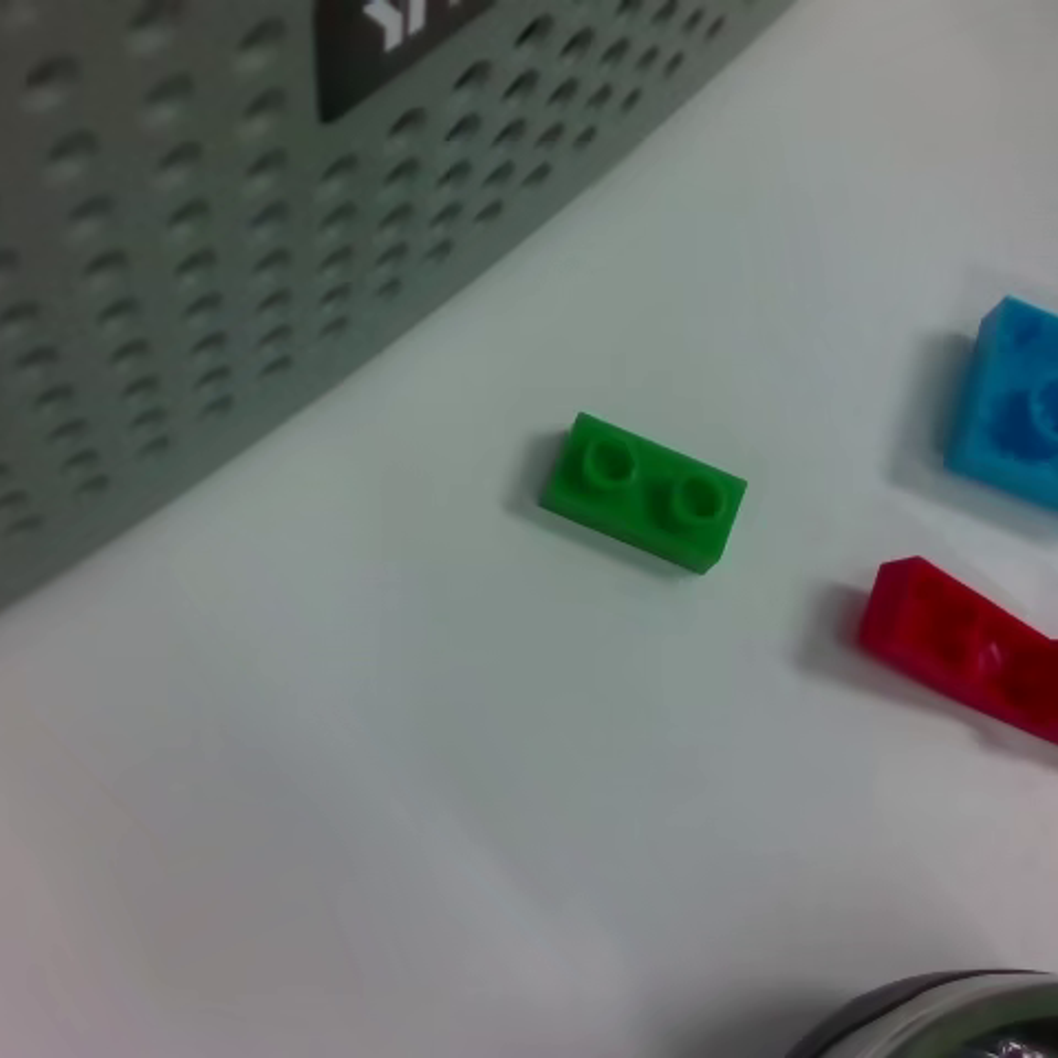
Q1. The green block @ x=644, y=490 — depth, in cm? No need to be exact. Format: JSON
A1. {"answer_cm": 23}

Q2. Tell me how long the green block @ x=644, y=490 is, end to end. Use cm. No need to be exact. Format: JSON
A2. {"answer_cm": 3}

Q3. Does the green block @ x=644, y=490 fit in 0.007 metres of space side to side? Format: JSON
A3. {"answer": false}

